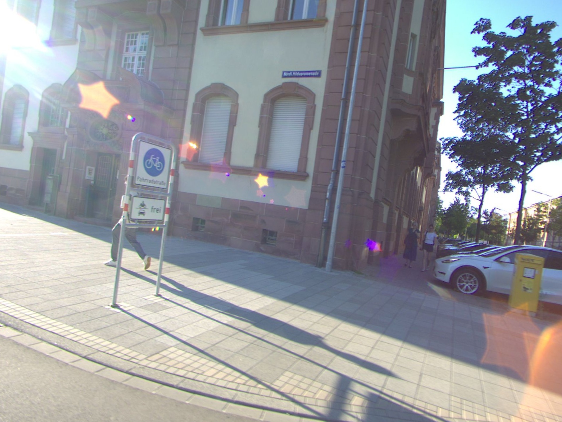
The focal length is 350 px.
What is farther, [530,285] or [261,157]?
[261,157]

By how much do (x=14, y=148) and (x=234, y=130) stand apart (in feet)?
36.4

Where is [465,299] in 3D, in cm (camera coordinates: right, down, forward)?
(446, 206, 807)

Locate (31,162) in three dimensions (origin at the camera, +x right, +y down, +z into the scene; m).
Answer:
(-10.82, -2.00, 15.83)

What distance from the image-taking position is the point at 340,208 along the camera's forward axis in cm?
881

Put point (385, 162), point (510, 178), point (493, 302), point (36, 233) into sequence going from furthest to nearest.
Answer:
point (510, 178) → point (385, 162) → point (36, 233) → point (493, 302)

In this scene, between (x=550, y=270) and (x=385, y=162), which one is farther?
(x=385, y=162)

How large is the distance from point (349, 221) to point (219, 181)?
177 inches

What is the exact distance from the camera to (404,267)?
511 inches

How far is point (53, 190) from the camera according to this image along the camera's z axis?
13584mm

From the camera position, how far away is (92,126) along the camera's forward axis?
12887mm

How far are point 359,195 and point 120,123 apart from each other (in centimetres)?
849

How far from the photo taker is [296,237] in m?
9.93

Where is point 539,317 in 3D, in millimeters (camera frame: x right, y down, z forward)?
(5776, 2289, 7349)

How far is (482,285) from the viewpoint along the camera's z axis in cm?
895

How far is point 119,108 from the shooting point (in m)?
11.9

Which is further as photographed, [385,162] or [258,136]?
[385,162]

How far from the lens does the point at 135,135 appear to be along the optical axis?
11.8 meters

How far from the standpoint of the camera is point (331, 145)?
9.57 meters

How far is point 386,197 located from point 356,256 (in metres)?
6.38

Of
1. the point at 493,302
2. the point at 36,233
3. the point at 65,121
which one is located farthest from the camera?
the point at 65,121

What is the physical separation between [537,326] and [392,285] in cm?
299

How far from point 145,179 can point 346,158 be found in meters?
5.31
